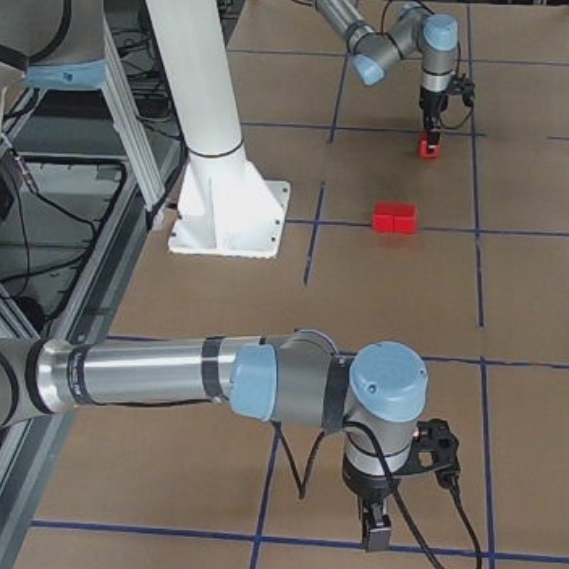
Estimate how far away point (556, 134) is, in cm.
170.0
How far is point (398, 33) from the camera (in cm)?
143.1
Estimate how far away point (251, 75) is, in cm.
187.2
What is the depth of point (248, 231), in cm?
143.7
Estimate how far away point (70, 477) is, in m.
1.087
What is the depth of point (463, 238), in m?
1.450
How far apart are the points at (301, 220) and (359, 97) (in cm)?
56.0
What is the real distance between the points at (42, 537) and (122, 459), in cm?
17.9
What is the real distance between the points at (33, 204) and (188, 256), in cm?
166.9
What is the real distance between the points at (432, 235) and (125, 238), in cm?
172.1
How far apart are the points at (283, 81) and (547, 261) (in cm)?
104.4
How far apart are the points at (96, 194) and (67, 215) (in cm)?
17.8
